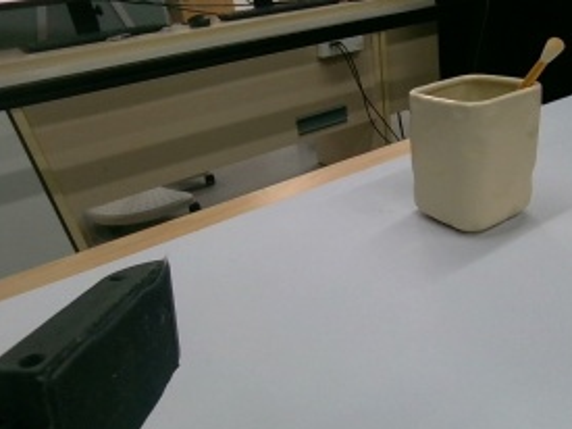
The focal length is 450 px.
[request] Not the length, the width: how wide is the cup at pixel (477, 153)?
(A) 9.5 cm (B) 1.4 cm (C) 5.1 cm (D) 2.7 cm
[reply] (A) 9.5 cm
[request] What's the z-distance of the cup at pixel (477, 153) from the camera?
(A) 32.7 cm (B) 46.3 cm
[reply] (A) 32.7 cm
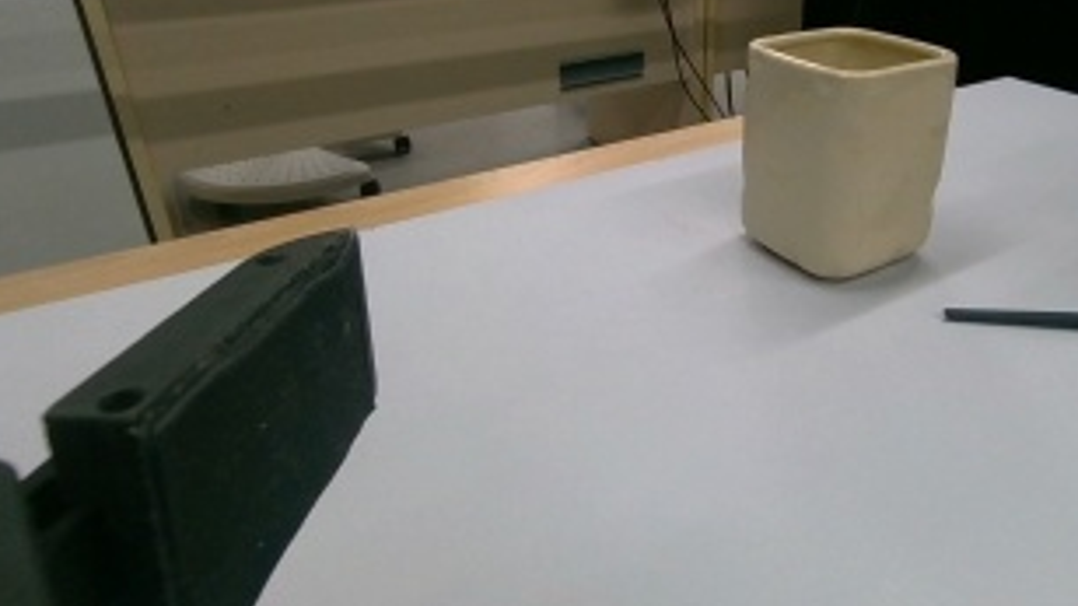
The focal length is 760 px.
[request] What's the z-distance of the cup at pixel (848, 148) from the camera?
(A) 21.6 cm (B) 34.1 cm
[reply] (B) 34.1 cm
